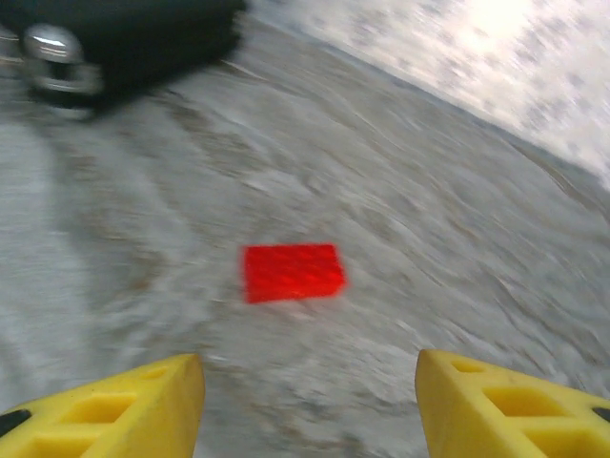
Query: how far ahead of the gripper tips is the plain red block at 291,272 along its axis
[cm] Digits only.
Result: 12.8
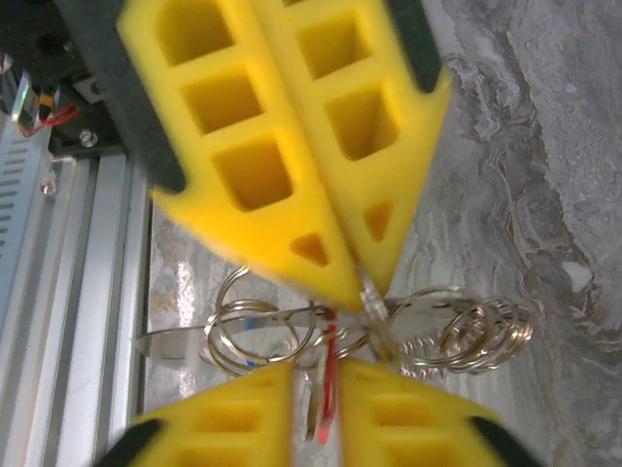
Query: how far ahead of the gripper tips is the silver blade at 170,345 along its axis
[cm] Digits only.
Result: 11.6
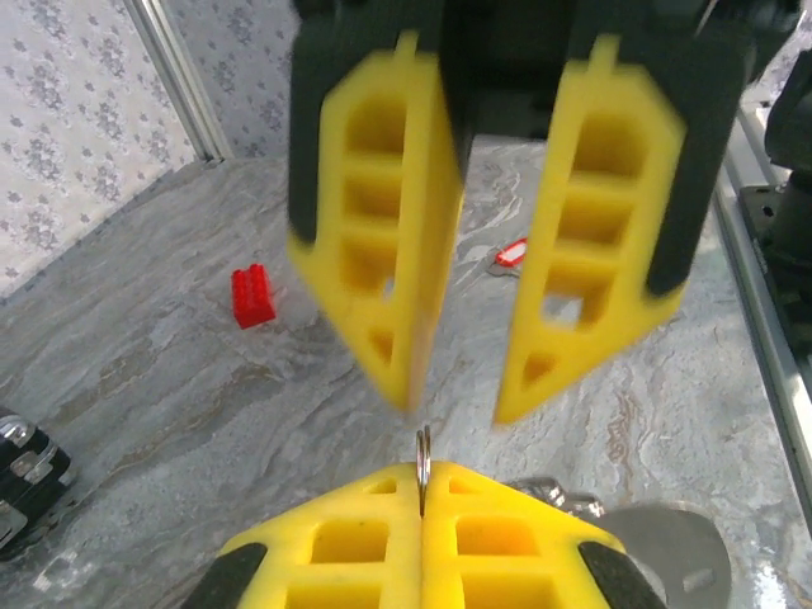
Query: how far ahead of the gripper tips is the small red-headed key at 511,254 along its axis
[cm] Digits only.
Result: 35.3
